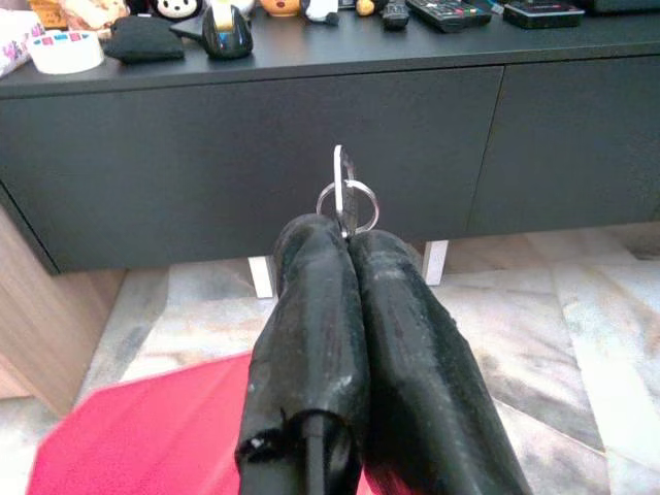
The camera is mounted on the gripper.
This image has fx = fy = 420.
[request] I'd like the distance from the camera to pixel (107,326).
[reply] 99 cm
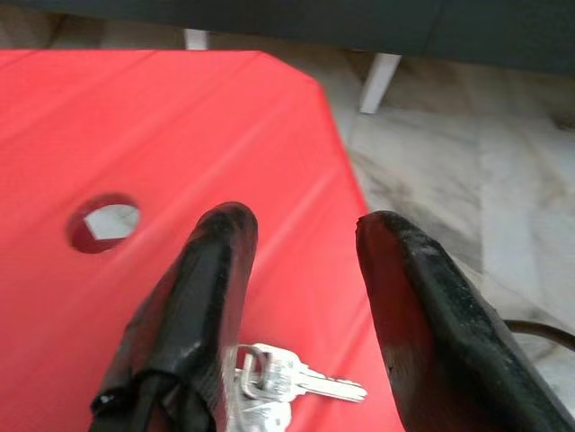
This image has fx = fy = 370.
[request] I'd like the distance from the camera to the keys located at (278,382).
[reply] 14 cm
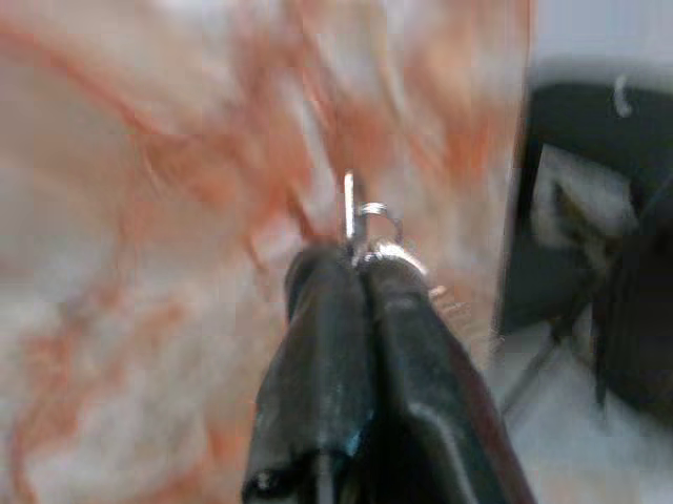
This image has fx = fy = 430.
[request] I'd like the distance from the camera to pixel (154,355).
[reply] 24 cm
